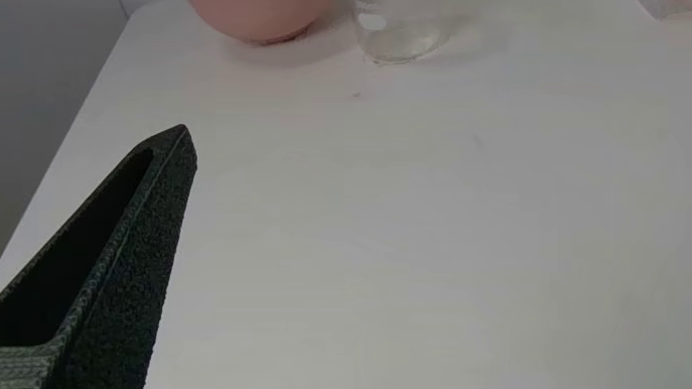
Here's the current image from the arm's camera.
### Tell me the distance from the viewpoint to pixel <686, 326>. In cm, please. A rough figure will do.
29

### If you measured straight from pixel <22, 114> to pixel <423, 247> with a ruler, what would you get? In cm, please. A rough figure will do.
65

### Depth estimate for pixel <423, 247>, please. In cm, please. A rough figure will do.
37

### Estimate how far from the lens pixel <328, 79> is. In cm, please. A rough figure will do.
52

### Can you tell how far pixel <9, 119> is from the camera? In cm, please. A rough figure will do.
83

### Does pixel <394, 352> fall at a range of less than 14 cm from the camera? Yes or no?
no

